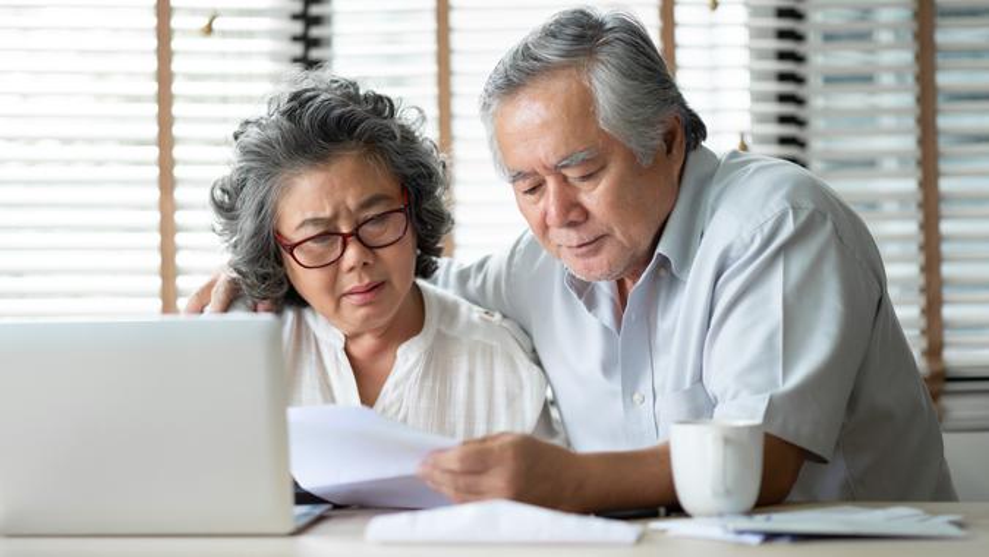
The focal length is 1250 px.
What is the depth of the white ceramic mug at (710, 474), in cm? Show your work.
Edge pixels: (716, 420), (716, 516)
Physical size ≈ 11.5 cm
Size in the image = 516 - 420 = 96 px
Depth = focal length × physical size / size in the image = 1250 × 11.5 / 96 = 149.7 cm
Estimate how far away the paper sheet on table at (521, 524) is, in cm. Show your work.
Edge pixels: (366, 526), (641, 526)
Physical size ≈ 30.8 cm
Size in the image = 641 - 366 = 275 px
Depth = focal length × physical size / size in the image = 1250 × 30.8 / 275 = 140.0 cm
